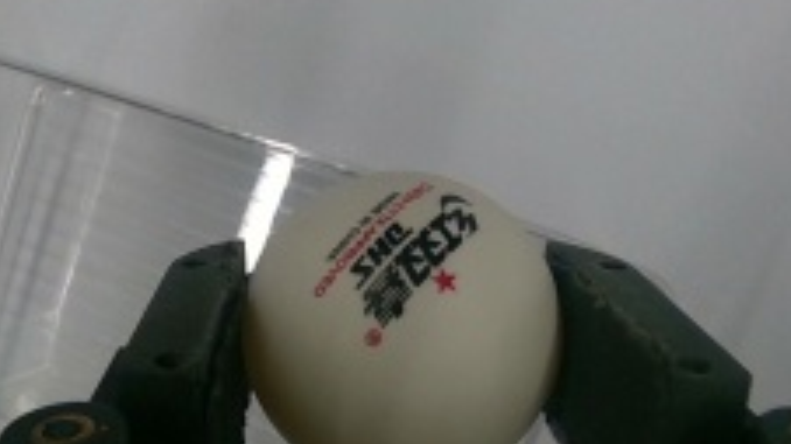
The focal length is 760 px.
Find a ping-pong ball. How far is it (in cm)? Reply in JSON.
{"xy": [404, 319], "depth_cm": 7.5}
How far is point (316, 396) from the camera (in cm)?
7.7
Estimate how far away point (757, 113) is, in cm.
25.1
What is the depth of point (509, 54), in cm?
27.2
